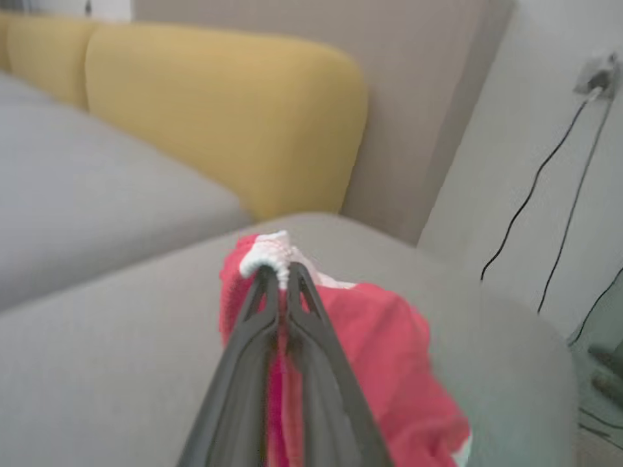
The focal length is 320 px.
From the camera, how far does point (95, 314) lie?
28.6cm

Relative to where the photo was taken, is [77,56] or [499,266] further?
[77,56]

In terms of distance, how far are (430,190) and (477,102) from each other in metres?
0.269

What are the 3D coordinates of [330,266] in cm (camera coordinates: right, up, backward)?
(2.7, -5.0, -47.1)

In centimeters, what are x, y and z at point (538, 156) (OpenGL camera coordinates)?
(59.6, 20.2, -88.3)

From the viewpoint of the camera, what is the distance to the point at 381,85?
2.830 ft

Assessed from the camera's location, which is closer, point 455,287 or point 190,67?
point 455,287

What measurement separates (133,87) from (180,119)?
297 mm

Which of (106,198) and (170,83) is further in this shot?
(170,83)

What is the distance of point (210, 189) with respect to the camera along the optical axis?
2.387 ft

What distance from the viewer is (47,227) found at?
0.437 metres

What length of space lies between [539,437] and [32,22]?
7.854 ft

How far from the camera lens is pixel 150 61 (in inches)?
36.77

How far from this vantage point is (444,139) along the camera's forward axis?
2.839 feet

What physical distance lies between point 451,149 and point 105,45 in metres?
1.244

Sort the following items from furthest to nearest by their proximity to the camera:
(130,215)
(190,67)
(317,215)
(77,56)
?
(77,56)
(190,67)
(317,215)
(130,215)

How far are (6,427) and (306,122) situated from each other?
0.664m

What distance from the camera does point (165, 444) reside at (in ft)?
0.649

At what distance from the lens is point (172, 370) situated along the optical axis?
24.9 cm

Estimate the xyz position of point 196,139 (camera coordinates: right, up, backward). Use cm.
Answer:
(-31.6, 25.8, -85.3)

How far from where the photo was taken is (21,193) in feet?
1.591

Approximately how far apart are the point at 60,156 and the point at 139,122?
17.13 inches

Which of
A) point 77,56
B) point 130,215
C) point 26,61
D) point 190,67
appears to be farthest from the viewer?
point 26,61
